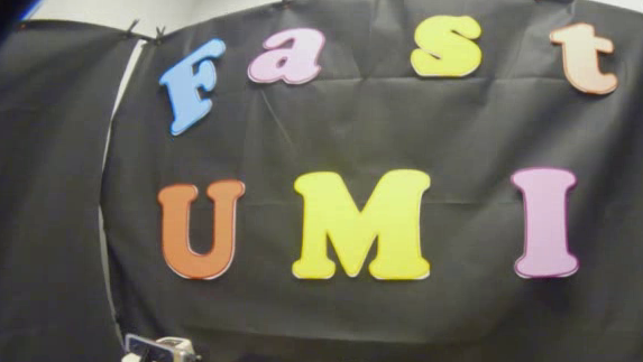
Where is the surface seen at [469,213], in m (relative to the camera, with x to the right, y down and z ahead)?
(0.338, 0.080, 0.765)

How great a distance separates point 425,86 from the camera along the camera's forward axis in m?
0.89

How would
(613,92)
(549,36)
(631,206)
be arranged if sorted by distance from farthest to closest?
(549,36)
(613,92)
(631,206)

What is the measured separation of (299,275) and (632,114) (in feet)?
3.25

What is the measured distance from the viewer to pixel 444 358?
0.70 meters

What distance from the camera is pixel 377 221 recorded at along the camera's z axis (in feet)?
2.74

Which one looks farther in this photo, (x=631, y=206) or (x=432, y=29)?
(x=432, y=29)

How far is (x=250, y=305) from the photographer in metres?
0.90

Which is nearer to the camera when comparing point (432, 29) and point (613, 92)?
point (613, 92)

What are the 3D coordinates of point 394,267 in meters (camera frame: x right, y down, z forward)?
(0.167, 0.227, 0.795)

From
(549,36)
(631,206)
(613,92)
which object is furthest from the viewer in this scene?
(549,36)

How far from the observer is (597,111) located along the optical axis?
2.325 feet

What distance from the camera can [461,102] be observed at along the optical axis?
843 millimetres

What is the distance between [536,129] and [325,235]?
1.965ft

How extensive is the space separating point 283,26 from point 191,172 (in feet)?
1.89

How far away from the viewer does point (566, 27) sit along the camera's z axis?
31.62 inches

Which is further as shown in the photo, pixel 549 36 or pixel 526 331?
pixel 549 36

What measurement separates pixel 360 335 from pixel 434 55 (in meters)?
0.86

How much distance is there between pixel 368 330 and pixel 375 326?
0.02m

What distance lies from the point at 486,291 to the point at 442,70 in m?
0.66

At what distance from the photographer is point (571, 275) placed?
639 mm

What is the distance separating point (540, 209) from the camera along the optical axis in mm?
699

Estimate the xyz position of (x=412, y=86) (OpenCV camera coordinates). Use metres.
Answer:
(0.215, -0.287, 0.897)
